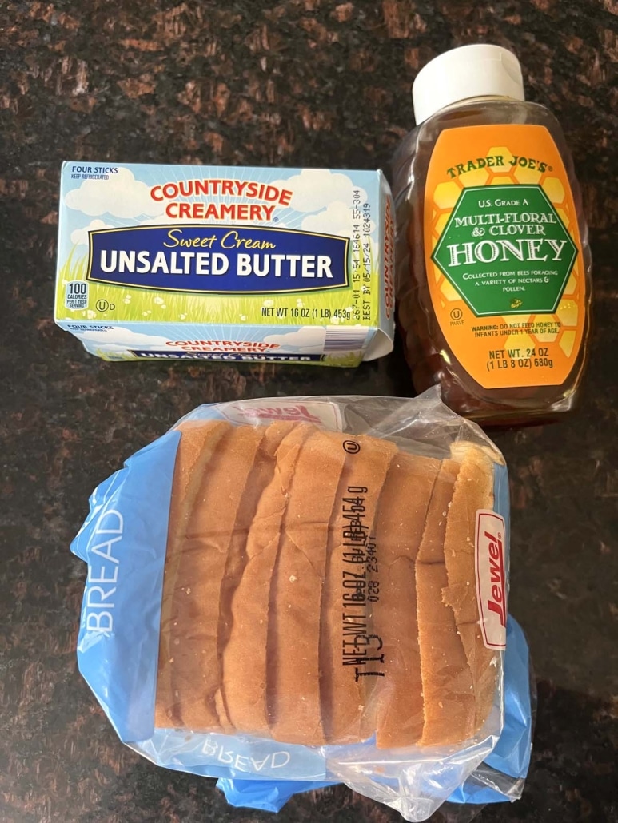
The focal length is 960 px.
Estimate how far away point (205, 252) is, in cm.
37.6
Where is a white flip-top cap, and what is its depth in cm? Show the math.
Position in the image: (466, 78)
Endpoints: (412, 93), (518, 64)
Span in the image = √((518 - 412)² + (93 - 64)²) = 110 px
Physical span ≈ 4.5 cm
Distance = focal length · physical span / span in the image = 960 · 4.5 / 110 = 39.3 cm
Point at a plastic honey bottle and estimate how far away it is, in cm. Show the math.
Position in the image: (488, 245)
Endpoints: (468, 48), (512, 423)
Span in the image = √((512 - 468)² + (423 - 48)²) = 378 px
Physical span ≈ 15.2 cm
Distance = focal length · physical span / span in the image = 960 · 15.2 / 378 = 38.6 cm
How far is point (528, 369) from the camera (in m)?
0.38
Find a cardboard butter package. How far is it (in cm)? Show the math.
Position in the image: (225, 263)
Endpoints: (59, 255), (391, 270)
Span in the image = √((391 - 59)² + (270 - 255)²) = 332 px
Physical span ≈ 13.0 cm
Distance = focal length · physical span / span in the image = 960 · 13.0 / 332 = 37.6 cm
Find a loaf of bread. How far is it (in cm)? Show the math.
Position in the image: (323, 589)
Endpoints: (172, 500), (493, 688)
Span in the image = √((493 - 172)² + (688 - 500)²) = 372 px
Physical span ≈ 12.8 cm
Distance = focal length · physical span / span in the image = 960 · 12.8 / 372 = 33.0 cm
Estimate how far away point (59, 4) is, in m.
0.45
